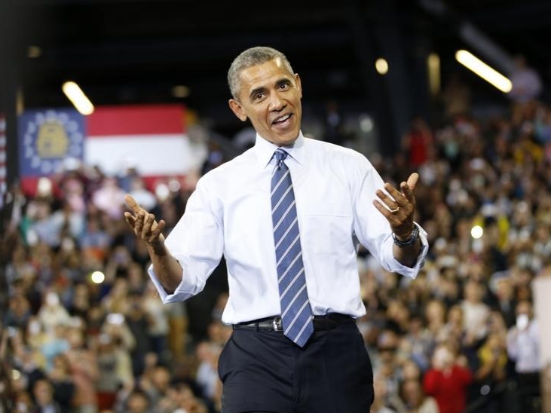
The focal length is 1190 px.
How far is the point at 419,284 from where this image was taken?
1396 cm

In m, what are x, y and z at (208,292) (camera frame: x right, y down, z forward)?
(-0.83, 1.06, 14.80)

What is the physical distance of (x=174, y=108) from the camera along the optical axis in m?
23.5

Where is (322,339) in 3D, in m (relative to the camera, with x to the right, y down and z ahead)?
(0.17, 0.48, 4.32)

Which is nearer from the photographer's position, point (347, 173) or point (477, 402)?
point (347, 173)

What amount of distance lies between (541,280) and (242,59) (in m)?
5.43

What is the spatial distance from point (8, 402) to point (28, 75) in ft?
69.7

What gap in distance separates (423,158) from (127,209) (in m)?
4.99

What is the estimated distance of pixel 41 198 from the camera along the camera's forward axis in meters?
17.7

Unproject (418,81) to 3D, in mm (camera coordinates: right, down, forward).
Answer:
(2894, -2521, 24085)

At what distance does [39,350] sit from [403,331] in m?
4.12

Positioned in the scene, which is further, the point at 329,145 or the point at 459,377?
the point at 459,377

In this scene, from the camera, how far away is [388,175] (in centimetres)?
1879

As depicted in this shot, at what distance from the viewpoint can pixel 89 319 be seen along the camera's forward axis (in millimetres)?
14518

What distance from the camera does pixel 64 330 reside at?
537 inches

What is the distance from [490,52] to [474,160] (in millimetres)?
7210

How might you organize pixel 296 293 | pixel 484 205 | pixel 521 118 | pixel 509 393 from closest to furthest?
pixel 296 293 < pixel 509 393 < pixel 484 205 < pixel 521 118

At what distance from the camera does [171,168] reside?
22.8 metres

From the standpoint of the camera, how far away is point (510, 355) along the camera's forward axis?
1201 cm

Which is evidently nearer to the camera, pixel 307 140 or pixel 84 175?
pixel 307 140

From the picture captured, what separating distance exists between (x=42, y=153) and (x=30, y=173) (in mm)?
409

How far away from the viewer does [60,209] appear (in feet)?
58.0

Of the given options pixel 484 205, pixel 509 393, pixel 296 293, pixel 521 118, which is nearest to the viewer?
pixel 296 293
